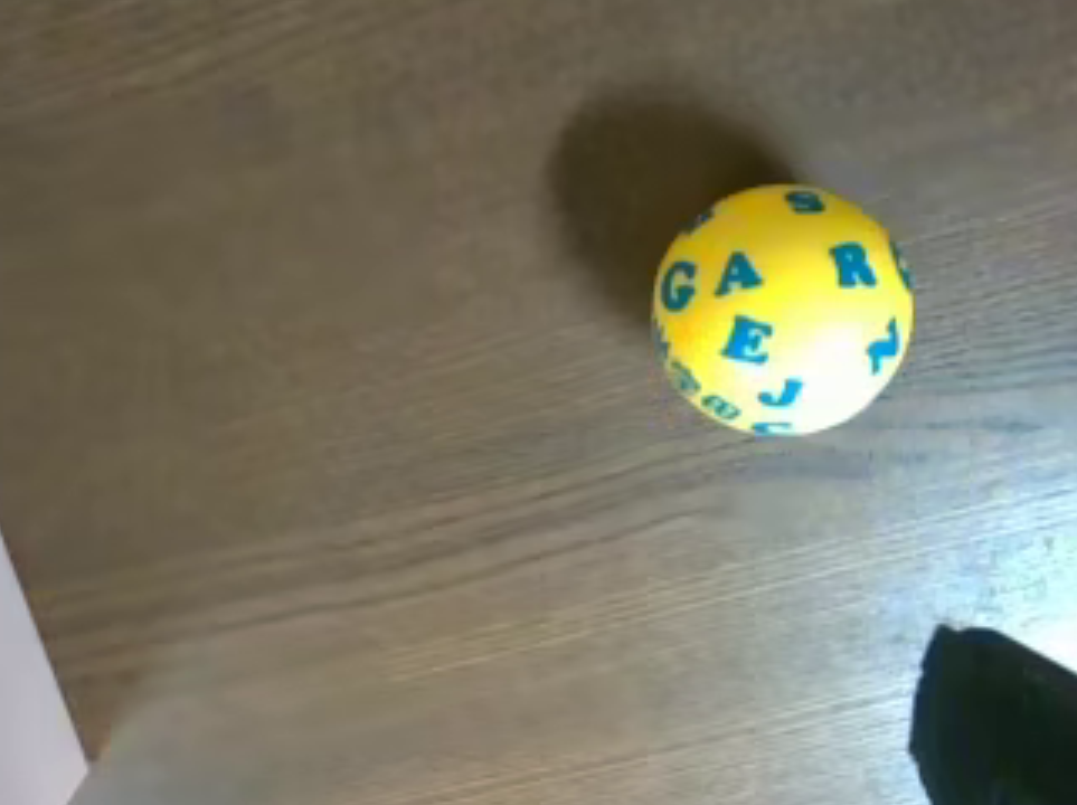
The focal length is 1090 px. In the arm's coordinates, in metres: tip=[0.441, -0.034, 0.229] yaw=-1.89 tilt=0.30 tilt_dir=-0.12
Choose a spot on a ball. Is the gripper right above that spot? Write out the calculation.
Ball: pixel (780, 327)
Spot straight below the gripper: (475, 292)
Gap right in the image ~ 0.074 m
Gap up in the image ~ 0.001 m
Image right, in the arm's axes = (cos(yaw), sin(yaw)) = (cos(-1.89), sin(-1.89)) = (-0.314, -0.949)
Image up, in the arm's axes = (-sin(yaw), cos(yaw)) = (0.949, -0.314)
Move = gap right * image right + gap up * image up = 0.074 * (-0.314, -0.949) + 0.001 * (0.949, -0.314) = (-0.022, -0.071) m
Goal = tip + move = (0.441, -0.034) + (-0.022, -0.071) = (0.419, -0.105) m
Distance to move = sqrt((-0.022)**2 + (-0.071)**2) = 0.074 m
Lined up (within 0.02 m)? 0.074 >= 0.02, so no
